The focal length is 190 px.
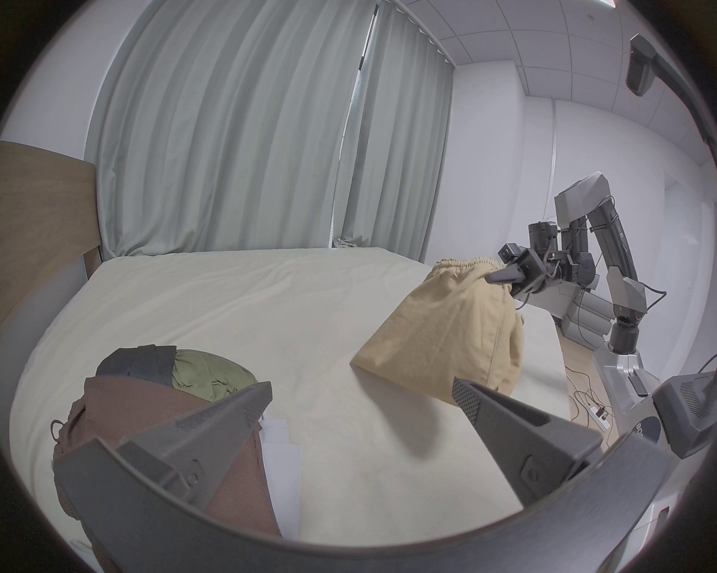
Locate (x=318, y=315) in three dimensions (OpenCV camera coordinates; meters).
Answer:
(-0.104, 0.073, 0.499)

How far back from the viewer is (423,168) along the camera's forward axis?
68.02 inches

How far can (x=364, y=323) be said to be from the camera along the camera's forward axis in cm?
49.5

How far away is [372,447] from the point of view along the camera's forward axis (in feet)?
0.69

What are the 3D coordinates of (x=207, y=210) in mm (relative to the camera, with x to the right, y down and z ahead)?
(-813, -410, 836)

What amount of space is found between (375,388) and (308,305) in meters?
0.31

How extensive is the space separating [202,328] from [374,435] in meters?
0.39

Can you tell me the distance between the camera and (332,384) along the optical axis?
30.2cm

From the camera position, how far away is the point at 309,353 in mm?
360

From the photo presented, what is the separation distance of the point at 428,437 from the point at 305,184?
1339 mm

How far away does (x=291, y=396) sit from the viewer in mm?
263

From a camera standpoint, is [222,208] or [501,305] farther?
[222,208]

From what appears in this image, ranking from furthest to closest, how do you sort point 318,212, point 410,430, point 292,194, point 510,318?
point 318,212
point 292,194
point 410,430
point 510,318

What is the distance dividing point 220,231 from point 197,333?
2.738ft

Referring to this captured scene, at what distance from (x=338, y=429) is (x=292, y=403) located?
7.7 centimetres

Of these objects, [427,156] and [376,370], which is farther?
[427,156]

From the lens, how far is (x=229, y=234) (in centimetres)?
95.6

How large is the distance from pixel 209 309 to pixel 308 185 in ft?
3.39

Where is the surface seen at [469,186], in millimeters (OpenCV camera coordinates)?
(1208, -1101, 1791)

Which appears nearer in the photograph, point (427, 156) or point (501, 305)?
point (501, 305)

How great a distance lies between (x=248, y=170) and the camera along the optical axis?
883mm

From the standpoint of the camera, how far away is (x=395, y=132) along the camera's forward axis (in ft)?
4.55

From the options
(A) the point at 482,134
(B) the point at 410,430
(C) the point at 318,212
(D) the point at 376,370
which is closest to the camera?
(B) the point at 410,430
